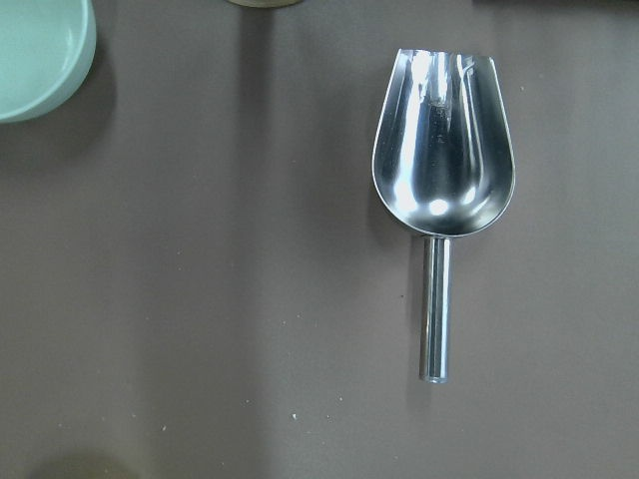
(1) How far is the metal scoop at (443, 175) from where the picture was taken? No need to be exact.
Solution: roughly 32 cm
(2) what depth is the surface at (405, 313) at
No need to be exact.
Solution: roughly 35 cm
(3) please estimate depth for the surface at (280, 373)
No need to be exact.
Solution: roughly 35 cm
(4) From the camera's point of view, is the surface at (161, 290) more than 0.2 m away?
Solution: yes
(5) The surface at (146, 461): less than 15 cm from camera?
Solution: no
